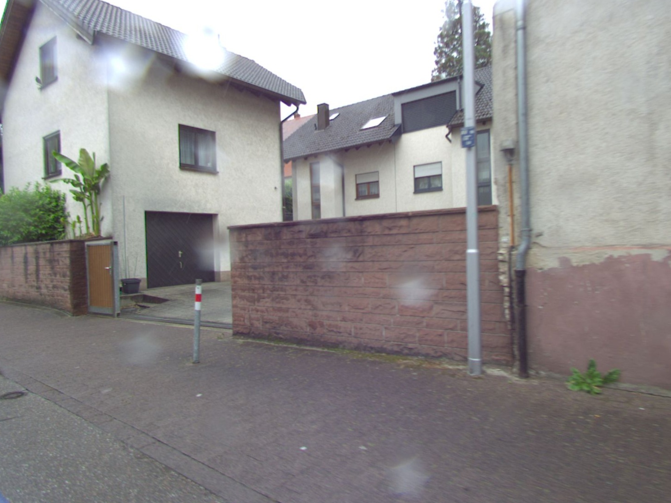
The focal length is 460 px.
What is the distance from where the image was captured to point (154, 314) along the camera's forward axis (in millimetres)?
10196

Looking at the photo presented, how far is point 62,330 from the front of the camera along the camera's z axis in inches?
351

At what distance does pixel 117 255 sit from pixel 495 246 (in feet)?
27.0

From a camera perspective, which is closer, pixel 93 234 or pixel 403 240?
pixel 403 240

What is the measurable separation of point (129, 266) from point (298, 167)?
47.4ft

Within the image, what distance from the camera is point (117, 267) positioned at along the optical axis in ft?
32.7

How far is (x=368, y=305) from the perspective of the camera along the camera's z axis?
5.69 meters

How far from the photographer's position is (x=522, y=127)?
4.53 m

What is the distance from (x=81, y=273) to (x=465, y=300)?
9.07 m

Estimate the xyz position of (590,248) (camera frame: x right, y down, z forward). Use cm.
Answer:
(236, -3, 424)

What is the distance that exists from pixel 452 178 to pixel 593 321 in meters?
17.0

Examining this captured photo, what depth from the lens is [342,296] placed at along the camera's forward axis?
5.95 metres

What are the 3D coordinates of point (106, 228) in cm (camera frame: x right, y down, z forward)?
(-594, -59, 1189)

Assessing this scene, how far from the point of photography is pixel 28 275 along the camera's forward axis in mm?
11772

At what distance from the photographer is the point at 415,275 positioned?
5.33 m

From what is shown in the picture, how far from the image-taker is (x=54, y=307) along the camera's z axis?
426 inches

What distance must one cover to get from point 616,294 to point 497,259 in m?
1.12

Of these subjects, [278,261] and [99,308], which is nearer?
[278,261]

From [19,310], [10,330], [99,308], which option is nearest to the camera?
[10,330]

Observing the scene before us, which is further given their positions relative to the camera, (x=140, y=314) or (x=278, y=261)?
(x=140, y=314)

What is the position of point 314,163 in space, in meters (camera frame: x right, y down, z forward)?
(-1.14, -4.58, 24.53)

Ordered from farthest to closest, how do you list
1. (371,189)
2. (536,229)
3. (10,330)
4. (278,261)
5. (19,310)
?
(371,189), (19,310), (10,330), (278,261), (536,229)

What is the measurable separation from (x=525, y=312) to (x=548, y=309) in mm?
210
